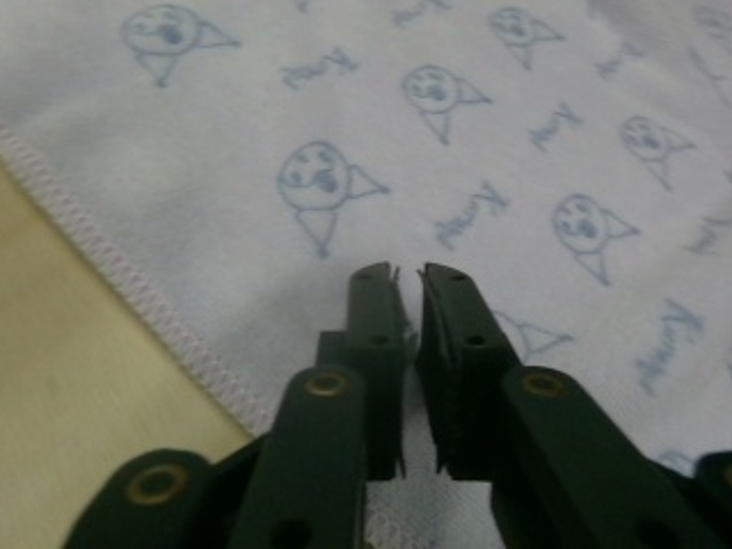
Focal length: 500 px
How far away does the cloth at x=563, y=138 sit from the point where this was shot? ~0.187 m.
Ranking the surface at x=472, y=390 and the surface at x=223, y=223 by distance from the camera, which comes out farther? The surface at x=223, y=223.
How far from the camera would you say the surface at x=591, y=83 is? ~0.205 m.
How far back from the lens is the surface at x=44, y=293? ~0.097 m.
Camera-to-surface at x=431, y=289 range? ~0.098 m.
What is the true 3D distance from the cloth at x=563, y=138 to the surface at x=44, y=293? ~0.174 m.
